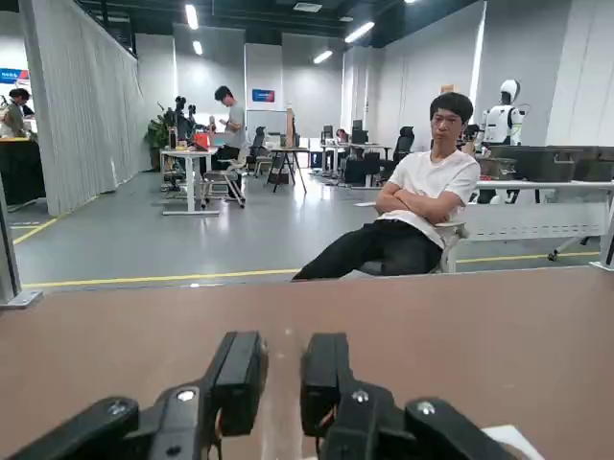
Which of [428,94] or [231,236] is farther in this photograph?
[428,94]

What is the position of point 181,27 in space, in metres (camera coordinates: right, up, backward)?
(-2.171, 3.510, -6.240)

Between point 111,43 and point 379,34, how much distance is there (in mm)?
4498

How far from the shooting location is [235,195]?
15.834 feet

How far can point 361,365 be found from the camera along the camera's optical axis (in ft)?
1.40

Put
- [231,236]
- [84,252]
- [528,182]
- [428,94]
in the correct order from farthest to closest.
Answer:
[428,94], [231,236], [84,252], [528,182]

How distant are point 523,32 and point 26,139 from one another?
6225mm

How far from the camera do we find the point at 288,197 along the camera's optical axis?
5570 mm

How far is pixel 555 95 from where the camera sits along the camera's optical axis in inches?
168.91

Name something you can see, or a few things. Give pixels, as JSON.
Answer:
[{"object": "clear test tube", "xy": [282, 416]}]

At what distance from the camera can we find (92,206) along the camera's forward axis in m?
4.62

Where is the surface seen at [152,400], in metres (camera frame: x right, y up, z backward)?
(-0.155, -0.164, -0.362)

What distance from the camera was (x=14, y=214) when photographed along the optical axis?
4.10m

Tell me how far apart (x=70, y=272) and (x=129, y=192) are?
325.4cm

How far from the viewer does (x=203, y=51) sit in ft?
20.89

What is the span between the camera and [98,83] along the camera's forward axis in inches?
199.75

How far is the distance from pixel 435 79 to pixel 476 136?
2.27m

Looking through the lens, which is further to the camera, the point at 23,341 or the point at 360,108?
the point at 360,108
